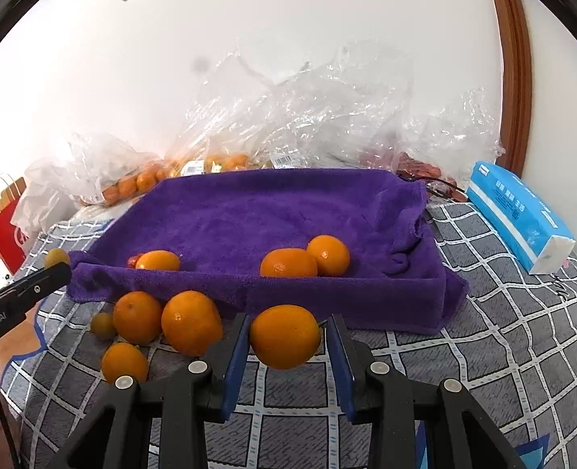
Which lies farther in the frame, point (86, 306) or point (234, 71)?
point (234, 71)

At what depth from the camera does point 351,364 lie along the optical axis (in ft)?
0.245

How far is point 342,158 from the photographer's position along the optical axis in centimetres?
33.5

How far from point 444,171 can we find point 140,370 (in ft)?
1.447

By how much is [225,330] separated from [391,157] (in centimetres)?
29.4

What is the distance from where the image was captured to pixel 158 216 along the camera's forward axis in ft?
0.980

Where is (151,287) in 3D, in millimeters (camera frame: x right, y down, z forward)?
(-105, 39, 167)

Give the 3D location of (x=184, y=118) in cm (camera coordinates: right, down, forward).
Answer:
(-18.1, -20.9, 38.0)

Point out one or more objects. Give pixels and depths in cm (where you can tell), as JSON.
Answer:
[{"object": "purple towel", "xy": [325, 298], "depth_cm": 15.1}, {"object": "orange", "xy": [284, 336], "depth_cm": 9.8}, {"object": "small green fruit", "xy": [103, 326], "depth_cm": 14.7}, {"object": "blue tissue pack", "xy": [519, 217]}]

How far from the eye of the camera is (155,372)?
13.3 cm

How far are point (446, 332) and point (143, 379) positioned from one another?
0.208m

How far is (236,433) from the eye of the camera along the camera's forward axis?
0.334 ft

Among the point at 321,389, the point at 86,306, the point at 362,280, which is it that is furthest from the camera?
the point at 86,306

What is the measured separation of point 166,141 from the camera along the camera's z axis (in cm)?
46.4

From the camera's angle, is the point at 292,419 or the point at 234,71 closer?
the point at 292,419

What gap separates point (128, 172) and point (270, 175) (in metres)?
0.269

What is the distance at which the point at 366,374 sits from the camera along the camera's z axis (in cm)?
7.0

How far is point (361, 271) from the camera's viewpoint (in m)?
0.194
